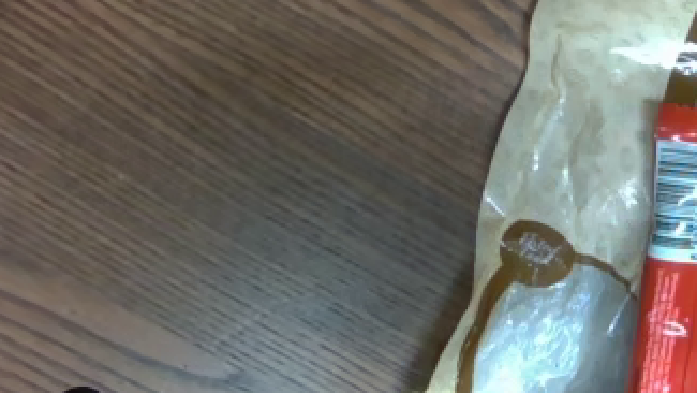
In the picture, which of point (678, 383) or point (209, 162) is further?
point (209, 162)

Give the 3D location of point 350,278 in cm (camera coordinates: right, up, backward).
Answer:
(0.2, -2.8, -24.0)

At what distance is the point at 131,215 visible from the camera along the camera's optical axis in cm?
25.2

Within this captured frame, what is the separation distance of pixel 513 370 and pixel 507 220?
0.160ft

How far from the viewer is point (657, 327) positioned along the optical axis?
18.4 centimetres

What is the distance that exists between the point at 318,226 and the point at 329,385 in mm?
58

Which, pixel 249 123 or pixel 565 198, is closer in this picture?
pixel 565 198

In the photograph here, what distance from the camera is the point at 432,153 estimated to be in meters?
0.22

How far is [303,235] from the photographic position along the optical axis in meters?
0.24

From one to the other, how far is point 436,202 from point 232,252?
0.07m

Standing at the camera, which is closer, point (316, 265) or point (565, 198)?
point (565, 198)

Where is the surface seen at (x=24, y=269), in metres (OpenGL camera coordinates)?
(-0.111, -0.025, -0.266)

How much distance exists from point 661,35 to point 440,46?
0.218 ft

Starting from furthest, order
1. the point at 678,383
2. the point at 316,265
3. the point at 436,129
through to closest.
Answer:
the point at 316,265 > the point at 436,129 > the point at 678,383

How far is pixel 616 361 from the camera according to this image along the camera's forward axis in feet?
0.67

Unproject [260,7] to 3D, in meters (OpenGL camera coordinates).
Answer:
(-0.027, 0.059, -0.224)

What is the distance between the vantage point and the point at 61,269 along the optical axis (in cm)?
26.3

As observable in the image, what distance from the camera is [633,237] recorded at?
0.627 feet

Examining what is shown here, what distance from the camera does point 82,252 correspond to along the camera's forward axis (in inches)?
10.21

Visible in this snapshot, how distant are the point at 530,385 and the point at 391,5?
0.13m

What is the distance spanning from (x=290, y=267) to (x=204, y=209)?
34 mm

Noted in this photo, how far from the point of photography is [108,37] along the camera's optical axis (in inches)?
9.35

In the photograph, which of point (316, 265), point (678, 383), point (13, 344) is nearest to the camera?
point (678, 383)
